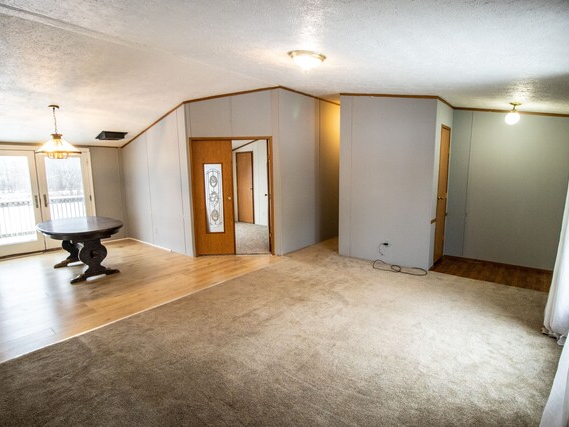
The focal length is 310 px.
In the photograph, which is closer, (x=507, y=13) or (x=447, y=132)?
(x=507, y=13)

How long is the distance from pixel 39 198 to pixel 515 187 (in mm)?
8801

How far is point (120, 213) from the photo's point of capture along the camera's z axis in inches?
295

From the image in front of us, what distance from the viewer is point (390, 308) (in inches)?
140

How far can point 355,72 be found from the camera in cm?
366

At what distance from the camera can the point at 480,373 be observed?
248 centimetres

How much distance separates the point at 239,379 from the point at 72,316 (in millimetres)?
2279

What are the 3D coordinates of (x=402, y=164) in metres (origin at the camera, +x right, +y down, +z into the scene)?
(1.82, -0.76, 4.87)

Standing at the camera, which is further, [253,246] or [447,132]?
[253,246]

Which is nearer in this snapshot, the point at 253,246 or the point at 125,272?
the point at 125,272

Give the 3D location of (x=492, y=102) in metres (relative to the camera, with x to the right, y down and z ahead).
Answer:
(2.99, -1.60, 4.58)

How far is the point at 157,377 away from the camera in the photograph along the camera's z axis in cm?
236

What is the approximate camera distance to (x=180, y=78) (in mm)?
4326

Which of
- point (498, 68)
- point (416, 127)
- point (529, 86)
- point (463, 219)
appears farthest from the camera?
point (463, 219)

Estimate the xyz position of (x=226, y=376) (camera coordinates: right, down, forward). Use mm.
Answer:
(-451, 1261, 2387)

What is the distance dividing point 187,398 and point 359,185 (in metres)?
4.09

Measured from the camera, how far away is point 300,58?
3054 millimetres

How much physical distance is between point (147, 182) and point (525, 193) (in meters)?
6.98

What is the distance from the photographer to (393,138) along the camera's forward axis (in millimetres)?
4913

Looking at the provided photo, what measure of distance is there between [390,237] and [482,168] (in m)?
1.97

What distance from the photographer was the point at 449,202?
566 centimetres

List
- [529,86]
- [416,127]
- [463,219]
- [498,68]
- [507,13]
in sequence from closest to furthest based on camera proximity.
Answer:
[507,13] < [498,68] < [529,86] < [416,127] < [463,219]

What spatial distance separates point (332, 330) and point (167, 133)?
4.70m
